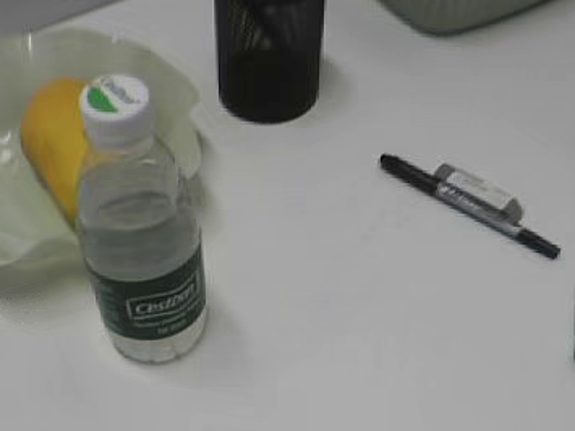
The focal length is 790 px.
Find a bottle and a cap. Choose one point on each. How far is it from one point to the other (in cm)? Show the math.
Bottle: pixel (136, 224), depth ≈ 38.8 cm
Cap: pixel (115, 101), depth ≈ 35.1 cm
Gap in the image plane ≈ 4.9 cm
Depth gap = 38.8 - 35.1 = 3.7 cm
Total distance = sqrt(gap in the image plane^2 + depth gap^2) = sqrt(4.9^2 + 3.7^2) = 6.1 cm
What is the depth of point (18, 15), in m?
0.66
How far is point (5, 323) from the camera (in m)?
0.49
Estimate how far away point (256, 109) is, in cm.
59.3
